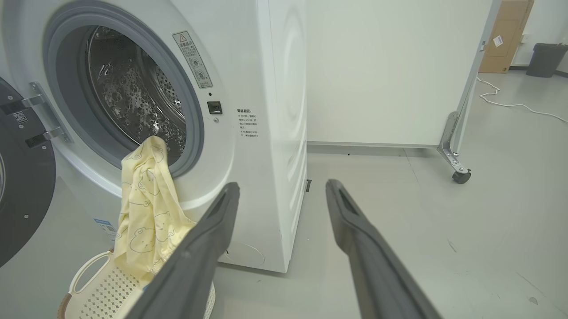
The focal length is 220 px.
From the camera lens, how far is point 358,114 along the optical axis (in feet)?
3.118

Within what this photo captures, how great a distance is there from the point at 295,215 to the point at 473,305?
47.4 centimetres

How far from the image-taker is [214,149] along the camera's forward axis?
0.405 metres

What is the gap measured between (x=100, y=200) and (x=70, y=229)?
17.01 inches

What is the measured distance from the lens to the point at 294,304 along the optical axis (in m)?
0.528

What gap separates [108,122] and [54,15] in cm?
22.4

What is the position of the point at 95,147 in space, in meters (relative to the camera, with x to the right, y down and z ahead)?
(-0.410, -0.024, 0.474)

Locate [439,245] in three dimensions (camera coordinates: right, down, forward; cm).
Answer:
(45.7, 25.4, 63.0)

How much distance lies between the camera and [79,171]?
0.508m

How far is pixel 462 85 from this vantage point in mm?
823

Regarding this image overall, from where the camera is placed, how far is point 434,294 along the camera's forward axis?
1.690ft

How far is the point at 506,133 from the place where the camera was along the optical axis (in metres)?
1.134

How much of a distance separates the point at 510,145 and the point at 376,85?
788mm

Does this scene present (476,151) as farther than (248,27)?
Yes

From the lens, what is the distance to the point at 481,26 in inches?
27.97

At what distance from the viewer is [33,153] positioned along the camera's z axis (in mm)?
421

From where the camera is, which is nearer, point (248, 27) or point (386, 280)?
point (386, 280)

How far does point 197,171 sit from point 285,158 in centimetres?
17.9

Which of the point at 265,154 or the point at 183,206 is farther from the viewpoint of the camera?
the point at 183,206

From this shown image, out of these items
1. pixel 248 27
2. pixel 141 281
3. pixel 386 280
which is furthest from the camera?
pixel 141 281

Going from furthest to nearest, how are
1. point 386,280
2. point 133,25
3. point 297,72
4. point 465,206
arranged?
1. point 465,206
2. point 297,72
3. point 133,25
4. point 386,280

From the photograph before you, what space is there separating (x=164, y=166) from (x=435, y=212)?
825 millimetres

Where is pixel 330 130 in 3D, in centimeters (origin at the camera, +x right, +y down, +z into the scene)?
(22.1, -13.1, 101.1)
